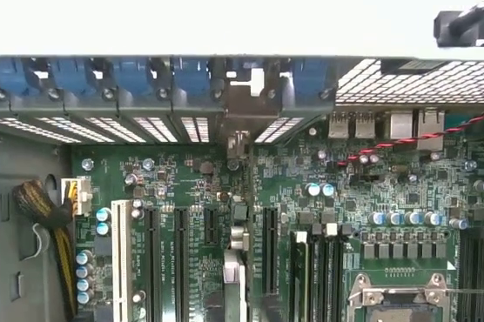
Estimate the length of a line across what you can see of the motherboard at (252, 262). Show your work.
True size ≈ 27.6 cm
Edge pixels: (78, 280), (462, 242)
Size in pixels = √((462 - 78)² + (280 - 242)²) = 386 px
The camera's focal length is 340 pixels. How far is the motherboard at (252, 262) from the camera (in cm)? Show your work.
Distance = focal length · true size / size in pixels = 340 · 27.6 / 386 = 24.3 cm
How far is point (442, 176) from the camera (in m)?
0.245
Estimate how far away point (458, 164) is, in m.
0.245
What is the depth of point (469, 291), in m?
0.223
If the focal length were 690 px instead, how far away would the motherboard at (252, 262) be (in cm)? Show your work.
Distance = focal length · true size / size in pixels = 690 · 27.6 / 386 = 49.3 cm
